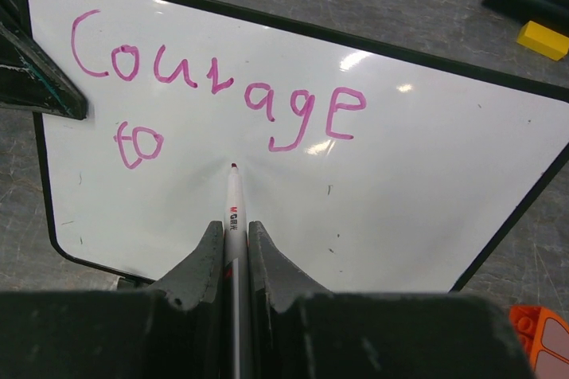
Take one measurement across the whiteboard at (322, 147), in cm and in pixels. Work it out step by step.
Real size ≈ 30.5 cm
Opposite edges: (38, 130), (562, 162)
Apparent size = √((562 − 38)² + (162 − 130)²) = 525 px
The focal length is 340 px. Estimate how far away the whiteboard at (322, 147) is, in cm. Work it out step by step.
Depth = focal length × real size ÷ apparent size = 340 × 30.5 ÷ 525 = 19.8 cm
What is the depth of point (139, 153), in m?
0.22
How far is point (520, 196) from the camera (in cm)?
19.5
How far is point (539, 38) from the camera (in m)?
0.39
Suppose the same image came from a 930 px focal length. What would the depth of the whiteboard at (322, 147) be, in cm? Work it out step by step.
Depth = focal length × real size ÷ apparent size = 930 × 30.5 ÷ 525 = 54.0 cm
